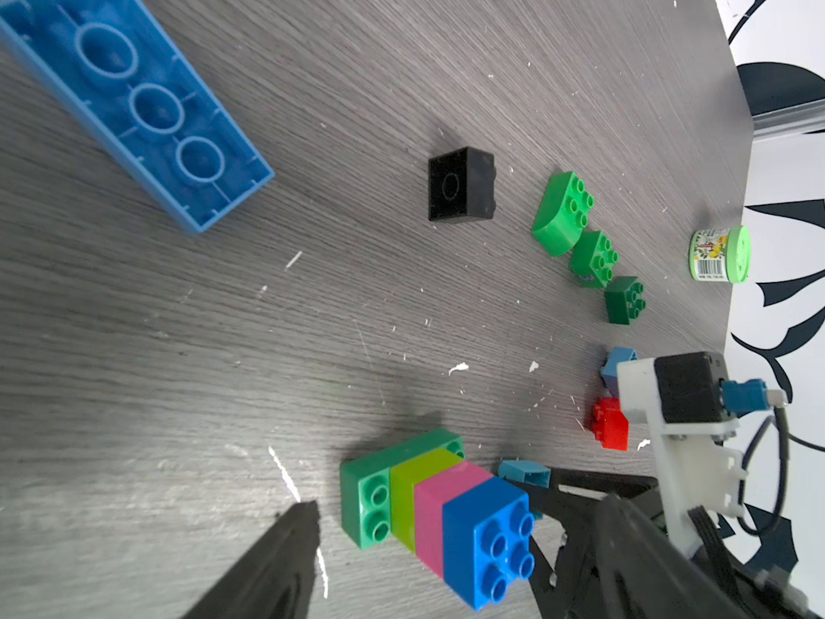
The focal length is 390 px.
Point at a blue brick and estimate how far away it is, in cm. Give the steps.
Position in the image: (77, 25)
Endpoints: (83, 127), (180, 51)
Apparent span = √((180 - 83)² + (127 - 51)²) = 123 px
Physical span ≈ 3.3 cm
Distance = focal length · physical span / apparent span = 390 · 3.3 / 123 = 10.5 cm
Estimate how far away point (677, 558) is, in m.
0.067
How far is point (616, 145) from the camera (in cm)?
35.3
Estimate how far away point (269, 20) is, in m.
0.153
